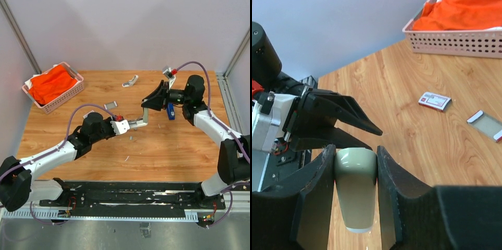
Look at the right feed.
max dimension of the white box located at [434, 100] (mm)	68
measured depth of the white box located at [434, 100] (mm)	482
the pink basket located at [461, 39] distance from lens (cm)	51.5
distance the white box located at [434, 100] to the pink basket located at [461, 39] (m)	0.183
